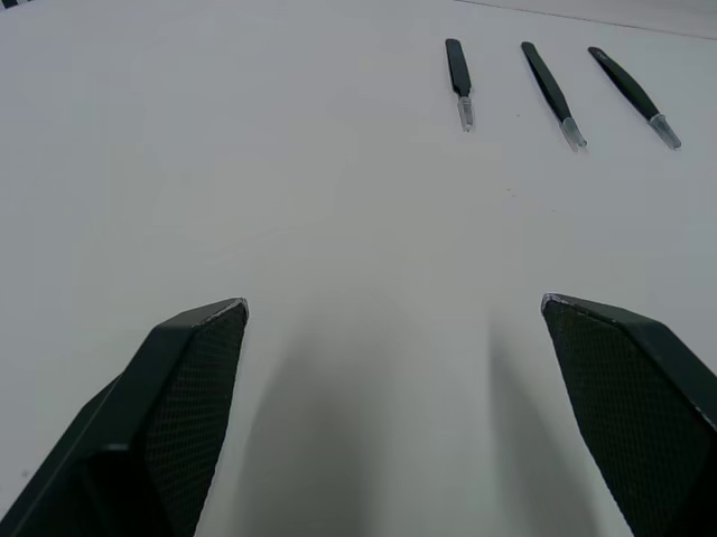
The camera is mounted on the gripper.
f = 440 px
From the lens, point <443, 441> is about 11 centimetres away.
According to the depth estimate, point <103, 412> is 6 centimetres from the camera.
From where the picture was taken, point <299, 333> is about 13 centimetres away.
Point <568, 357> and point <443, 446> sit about 4 centimetres from each other.
